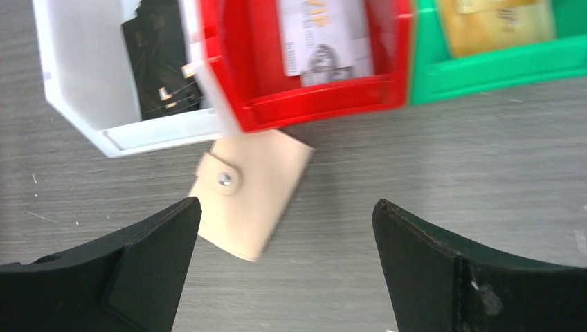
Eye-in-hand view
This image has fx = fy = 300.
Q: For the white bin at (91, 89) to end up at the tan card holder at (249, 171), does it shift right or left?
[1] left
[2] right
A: 2
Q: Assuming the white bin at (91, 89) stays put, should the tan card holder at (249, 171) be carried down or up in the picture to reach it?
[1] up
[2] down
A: 1
